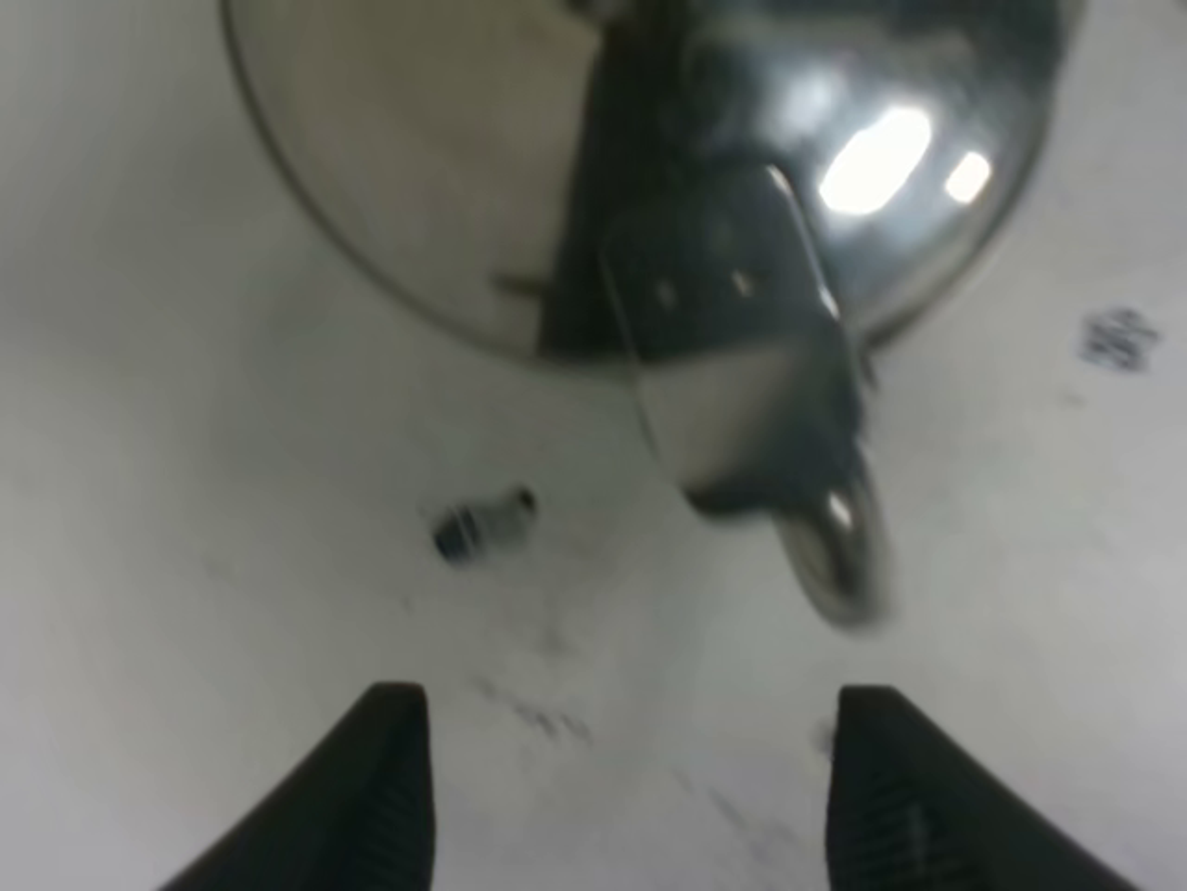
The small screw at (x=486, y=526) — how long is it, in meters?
0.020 m.

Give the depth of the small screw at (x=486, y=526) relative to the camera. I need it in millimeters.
199 mm.

